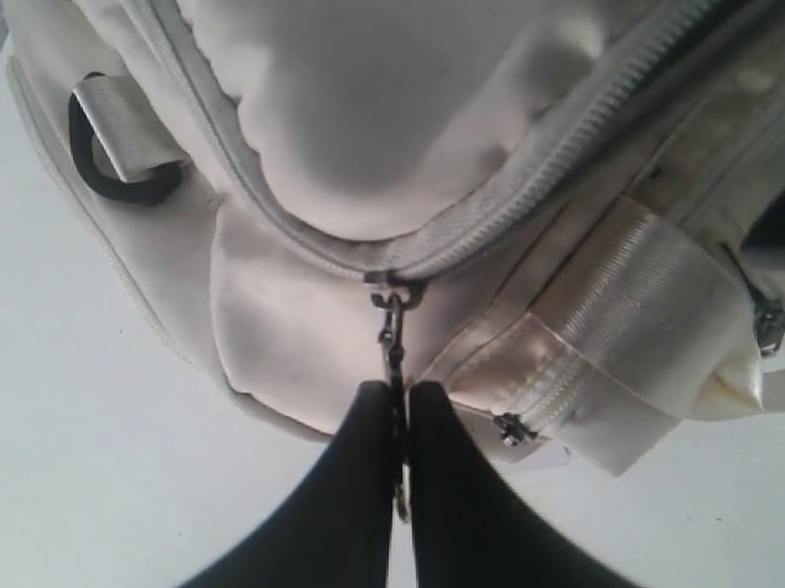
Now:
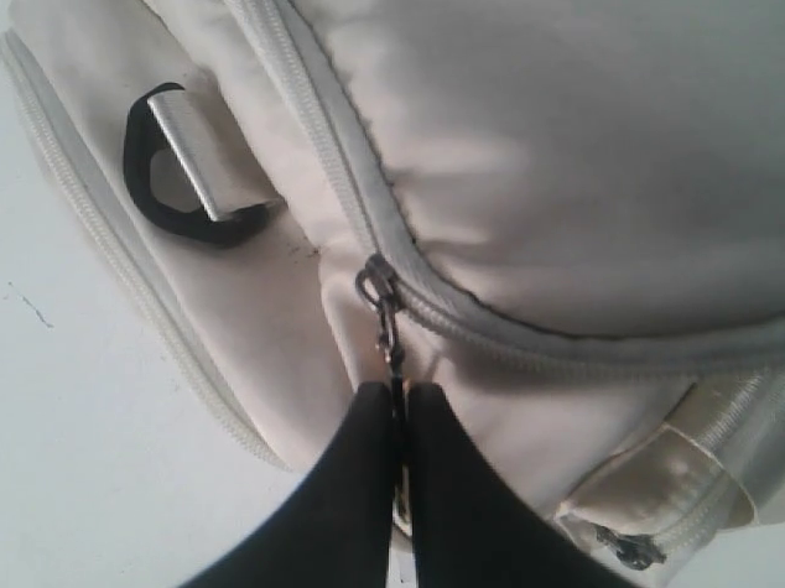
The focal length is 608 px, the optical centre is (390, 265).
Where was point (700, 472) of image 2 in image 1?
[555, 354]
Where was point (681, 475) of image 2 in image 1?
[540, 358]
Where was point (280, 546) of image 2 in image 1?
on the gripper
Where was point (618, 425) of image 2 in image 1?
[459, 318]
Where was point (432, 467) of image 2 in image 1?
on the gripper
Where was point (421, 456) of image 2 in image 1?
on the gripper
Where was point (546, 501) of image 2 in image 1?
hidden
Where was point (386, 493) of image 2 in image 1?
on the gripper
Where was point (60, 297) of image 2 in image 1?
hidden
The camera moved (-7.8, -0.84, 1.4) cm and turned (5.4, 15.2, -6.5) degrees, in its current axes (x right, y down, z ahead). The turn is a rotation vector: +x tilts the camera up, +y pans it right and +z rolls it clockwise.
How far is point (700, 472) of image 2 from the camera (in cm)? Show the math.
In image 1: (555, 354)
Lens distortion: small
Corrected for the turn = (555, 354) rotated by (-5.4, -15.2, 6.5) degrees = (377, 419)
Parallax in x = 377 − 700 = -323 px
Pixels from centre = 377 − 390 = -13 px
Depth = (focal length × move right − pixels from centre × move ahead) / parallax = (608 × (-7.8) − (-13) × 1.4) / (-323) = (-4742.4 − (-18.2)) / (-323) = -4724.2 / (-323) = 14.6 cm
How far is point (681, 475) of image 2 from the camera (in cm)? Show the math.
In image 1: (540, 358)
Lens distortion: small
Corrected for the turn = (540, 358) rotated by (-5.4, -15.2, 6.5) degrees = (363, 422)
Parallax in x = 363 − 681 = -318 px
Pixels from centre = 363 − 390 = -27 px
Depth = (focal length × move right − pixels from centre × move ahead) / parallax = (608 × (-7.8) − (-27) × 1.4) / (-318) = (-4742.4 − (-37.8)) / (-318) = -4704.6 / (-318) = 14.8 cm
